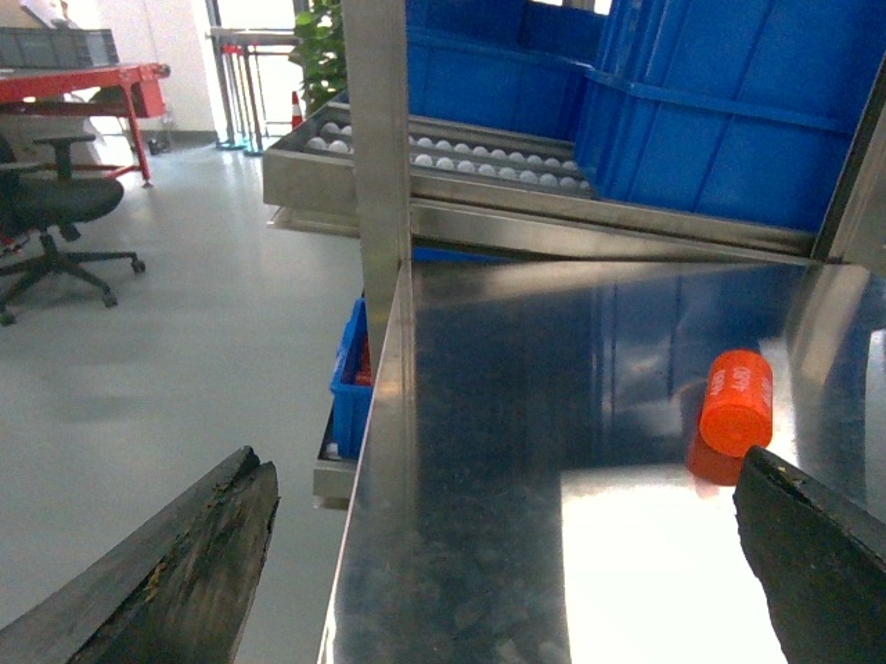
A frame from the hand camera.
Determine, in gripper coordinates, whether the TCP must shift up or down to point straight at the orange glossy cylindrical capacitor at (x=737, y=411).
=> Move down.
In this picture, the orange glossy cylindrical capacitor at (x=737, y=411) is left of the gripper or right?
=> The answer is right.
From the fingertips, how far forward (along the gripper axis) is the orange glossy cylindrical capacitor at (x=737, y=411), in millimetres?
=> Around 239 millimetres to go.
